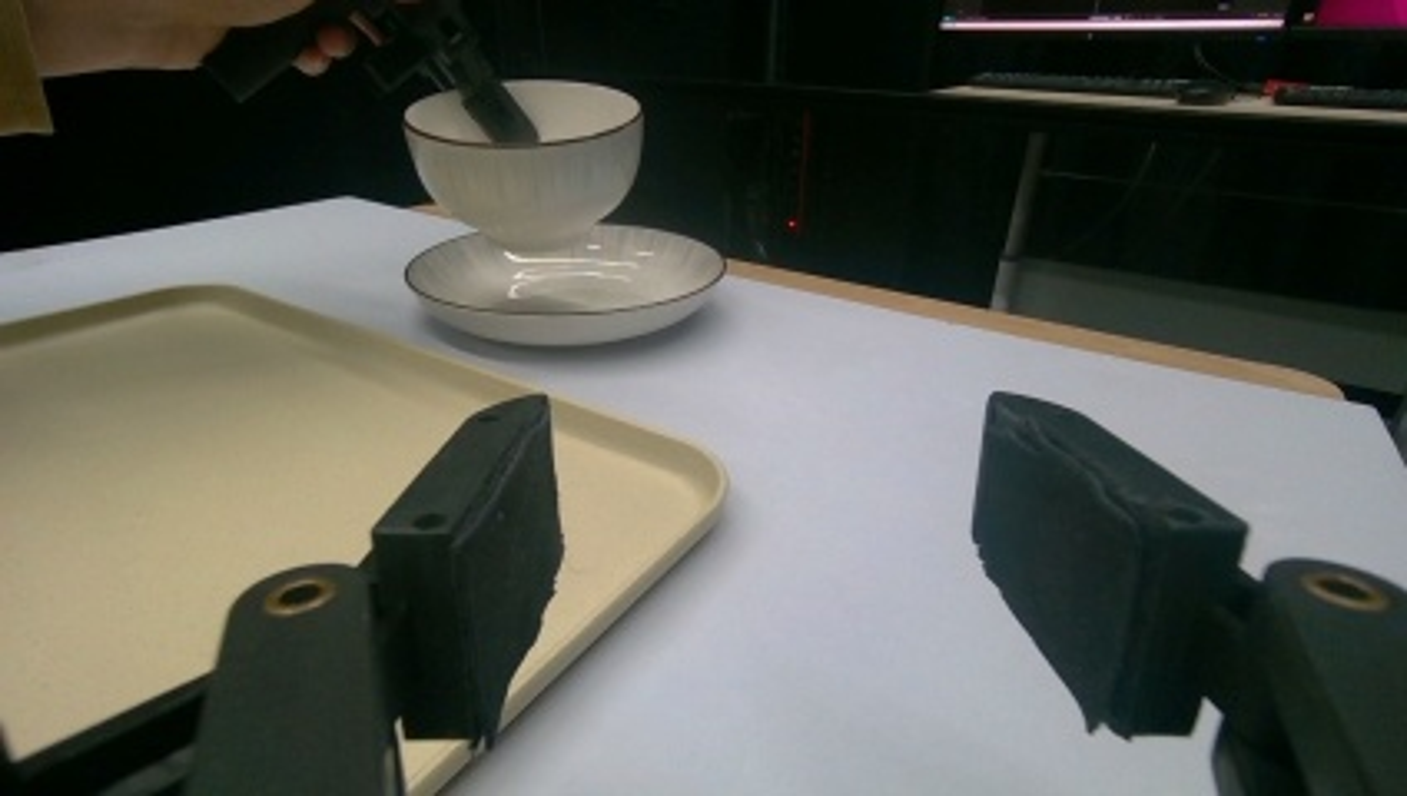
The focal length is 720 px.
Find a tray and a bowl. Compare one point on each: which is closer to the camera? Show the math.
Tray: at (220, 422), depth ≈ 29.7 cm
Bowl: at (529, 190), depth ≈ 34.3 cm
Depths: 29.7 < 34.3
Closer to the camera: tray
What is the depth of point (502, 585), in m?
0.078
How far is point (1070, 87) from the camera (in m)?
1.338
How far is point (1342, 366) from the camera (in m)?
1.357
